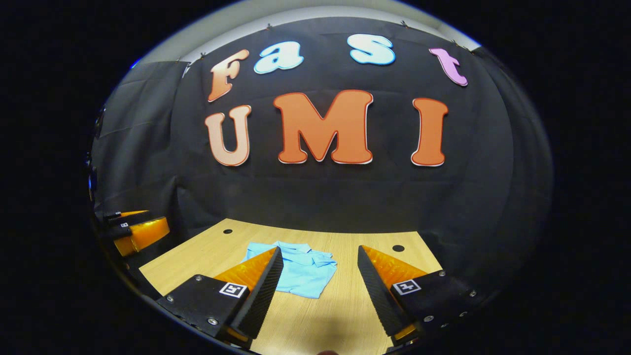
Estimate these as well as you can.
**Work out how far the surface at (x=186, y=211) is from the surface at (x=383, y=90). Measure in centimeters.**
118.2 cm

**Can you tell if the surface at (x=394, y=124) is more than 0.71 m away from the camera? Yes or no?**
no

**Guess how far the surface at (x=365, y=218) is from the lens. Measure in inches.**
24.8 in

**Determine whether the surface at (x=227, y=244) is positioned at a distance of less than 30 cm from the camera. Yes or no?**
no

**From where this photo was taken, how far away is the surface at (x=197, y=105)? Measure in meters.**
0.591 m

